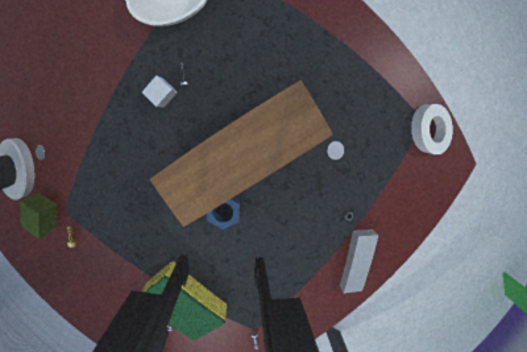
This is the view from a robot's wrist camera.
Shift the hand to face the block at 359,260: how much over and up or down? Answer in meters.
Right: 0.153 meters, then down: 0.057 meters.
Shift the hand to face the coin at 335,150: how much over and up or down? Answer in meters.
Right: 0.111 meters, then up: 0.069 meters.
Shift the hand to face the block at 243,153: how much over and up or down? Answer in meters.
Right: 0.014 meters, then up: 0.070 meters.
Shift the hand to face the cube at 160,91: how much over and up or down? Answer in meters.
Left: 0.062 meters, then up: 0.125 meters.
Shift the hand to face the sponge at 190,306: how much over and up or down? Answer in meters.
Left: 0.043 meters, then down: 0.104 meters.
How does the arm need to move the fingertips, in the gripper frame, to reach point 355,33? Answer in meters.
Right: 0.138 meters, then up: 0.200 meters, then forward: 0.092 meters.
